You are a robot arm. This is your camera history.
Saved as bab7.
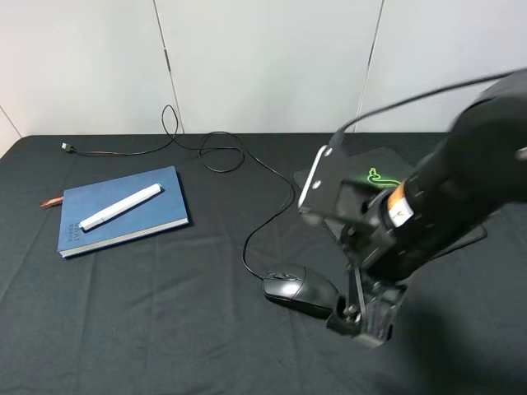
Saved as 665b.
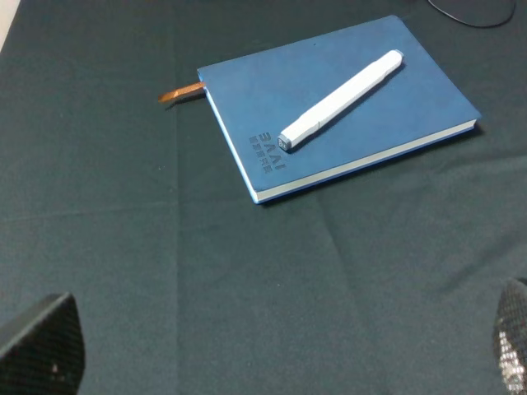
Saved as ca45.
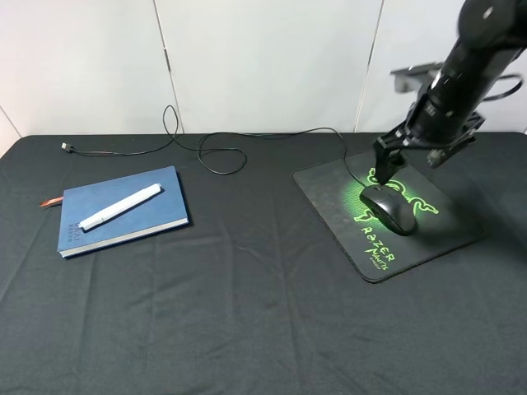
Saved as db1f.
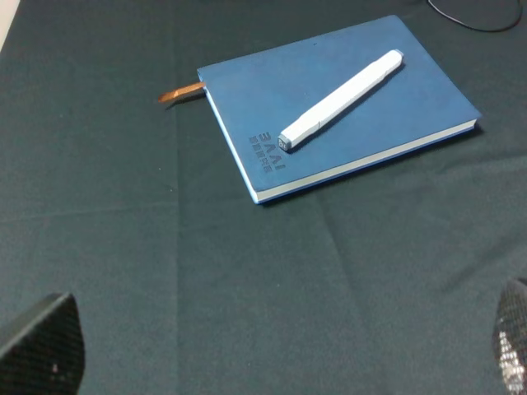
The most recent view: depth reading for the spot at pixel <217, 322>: 13.6 inches
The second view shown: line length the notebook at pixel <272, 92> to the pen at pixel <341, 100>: 2.5 inches
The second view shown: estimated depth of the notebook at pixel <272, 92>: 17.5 inches
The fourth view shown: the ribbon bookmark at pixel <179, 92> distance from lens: 18.0 inches
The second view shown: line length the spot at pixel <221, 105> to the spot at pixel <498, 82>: 10.4 inches
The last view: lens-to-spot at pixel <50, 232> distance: 15.2 inches
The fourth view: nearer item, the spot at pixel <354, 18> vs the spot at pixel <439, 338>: the spot at pixel <439, 338>
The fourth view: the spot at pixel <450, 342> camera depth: 4.5 inches
